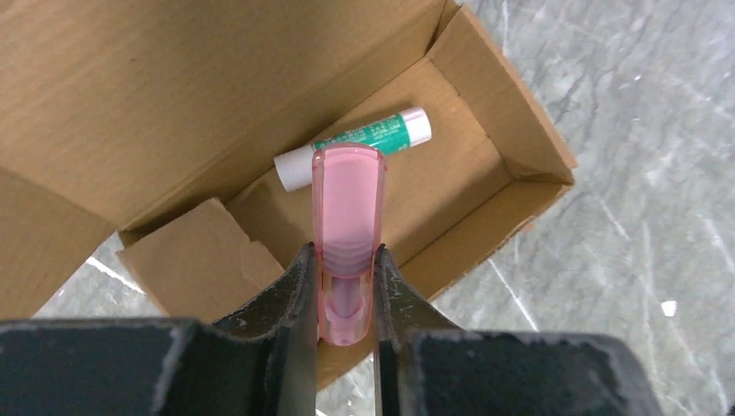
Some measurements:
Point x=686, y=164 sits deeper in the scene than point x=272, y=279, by 44 mm.
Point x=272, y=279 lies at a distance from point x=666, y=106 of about 249 mm.
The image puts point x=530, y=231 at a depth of 220 mm.
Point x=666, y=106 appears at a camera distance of 223 mm.
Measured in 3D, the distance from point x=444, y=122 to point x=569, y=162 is 71 mm.
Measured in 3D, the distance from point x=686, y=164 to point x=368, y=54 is 207 mm.
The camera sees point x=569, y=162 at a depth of 167 mm.
